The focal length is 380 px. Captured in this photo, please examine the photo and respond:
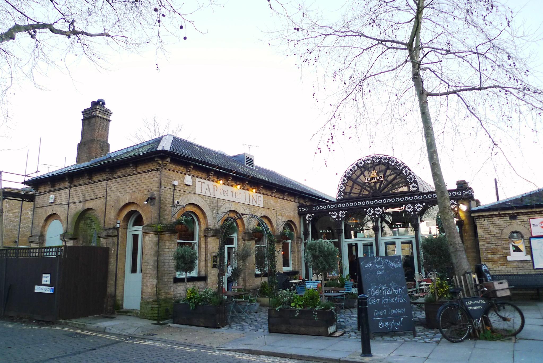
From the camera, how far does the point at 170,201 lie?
11930 mm

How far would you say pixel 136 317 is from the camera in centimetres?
1128

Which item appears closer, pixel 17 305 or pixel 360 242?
pixel 17 305

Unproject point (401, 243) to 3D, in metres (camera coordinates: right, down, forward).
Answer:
(5.74, 2.73, 16.84)

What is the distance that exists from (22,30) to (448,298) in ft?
33.2

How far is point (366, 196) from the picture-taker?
17578 millimetres

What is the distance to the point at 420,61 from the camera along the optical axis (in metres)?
8.49

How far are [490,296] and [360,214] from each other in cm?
1050

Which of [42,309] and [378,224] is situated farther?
[378,224]

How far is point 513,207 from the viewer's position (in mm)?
13734

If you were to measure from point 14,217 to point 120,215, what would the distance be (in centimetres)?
1705

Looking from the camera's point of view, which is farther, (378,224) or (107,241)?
(378,224)

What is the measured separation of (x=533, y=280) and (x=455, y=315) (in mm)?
7766

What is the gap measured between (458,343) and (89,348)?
287 inches

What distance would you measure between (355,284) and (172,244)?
302 inches

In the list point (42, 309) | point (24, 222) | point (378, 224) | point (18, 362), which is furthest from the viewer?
point (24, 222)

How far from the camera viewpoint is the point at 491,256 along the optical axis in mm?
14016

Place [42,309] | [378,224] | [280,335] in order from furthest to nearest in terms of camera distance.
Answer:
1. [378,224]
2. [42,309]
3. [280,335]

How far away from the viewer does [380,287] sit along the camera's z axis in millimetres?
8438

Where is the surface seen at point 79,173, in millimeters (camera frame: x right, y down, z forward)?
(-6895, -300, 13719)

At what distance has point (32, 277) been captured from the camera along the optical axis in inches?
462

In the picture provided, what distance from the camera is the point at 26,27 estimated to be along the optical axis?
21.1 ft

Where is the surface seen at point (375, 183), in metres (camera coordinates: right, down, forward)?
(4.83, 0.09, 17.73)
